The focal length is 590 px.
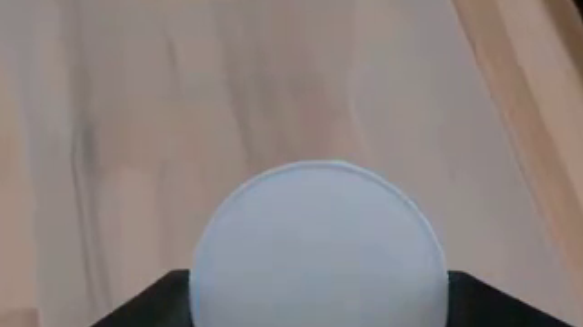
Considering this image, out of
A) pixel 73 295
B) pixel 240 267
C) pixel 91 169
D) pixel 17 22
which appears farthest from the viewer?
pixel 17 22

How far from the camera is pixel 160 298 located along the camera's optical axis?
0.291ft

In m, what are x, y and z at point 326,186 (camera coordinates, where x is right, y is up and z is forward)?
(0.006, -0.004, 0.104)

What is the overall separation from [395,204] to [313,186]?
15mm

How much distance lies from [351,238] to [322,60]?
0.177 meters

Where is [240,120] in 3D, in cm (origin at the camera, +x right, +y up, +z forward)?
(-2.2, 1.8, 25.2)

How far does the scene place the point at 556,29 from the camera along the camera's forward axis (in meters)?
0.294

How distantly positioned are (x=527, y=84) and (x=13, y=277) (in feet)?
0.774

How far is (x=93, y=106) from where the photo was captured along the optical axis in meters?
0.246

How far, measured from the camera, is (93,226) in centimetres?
22.6

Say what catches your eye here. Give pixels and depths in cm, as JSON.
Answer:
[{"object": "white cap", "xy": [318, 289], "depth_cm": 10.1}]

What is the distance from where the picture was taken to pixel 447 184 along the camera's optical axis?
0.252 meters

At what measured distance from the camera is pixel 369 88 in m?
0.266

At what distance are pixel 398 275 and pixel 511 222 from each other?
164 millimetres

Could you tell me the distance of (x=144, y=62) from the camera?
0.258m

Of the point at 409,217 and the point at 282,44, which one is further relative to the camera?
the point at 282,44

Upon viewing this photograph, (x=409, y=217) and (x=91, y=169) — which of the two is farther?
(x=91, y=169)

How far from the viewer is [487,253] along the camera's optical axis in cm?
24.2
